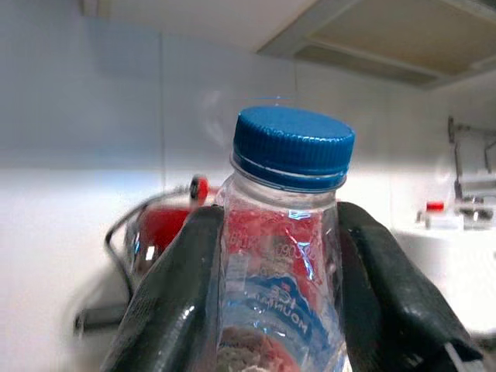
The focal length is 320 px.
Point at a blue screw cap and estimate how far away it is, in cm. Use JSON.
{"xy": [292, 148], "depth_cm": 6.6}
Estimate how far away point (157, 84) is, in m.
0.446
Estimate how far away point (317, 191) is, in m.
0.073
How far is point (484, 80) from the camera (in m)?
0.822
